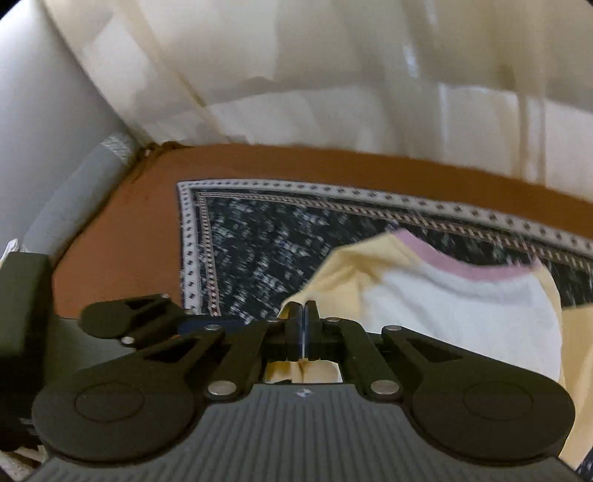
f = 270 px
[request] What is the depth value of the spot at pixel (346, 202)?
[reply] Approximately 355 millimeters
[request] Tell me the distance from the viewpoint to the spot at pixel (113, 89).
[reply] Approximately 647 millimeters
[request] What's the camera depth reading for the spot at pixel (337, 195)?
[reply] Approximately 369 millimeters
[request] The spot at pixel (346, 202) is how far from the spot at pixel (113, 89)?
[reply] Approximately 862 millimeters
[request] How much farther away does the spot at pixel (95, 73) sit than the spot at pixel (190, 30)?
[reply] Approximately 228 millimeters
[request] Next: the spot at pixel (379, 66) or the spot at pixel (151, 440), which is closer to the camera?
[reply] The spot at pixel (151, 440)
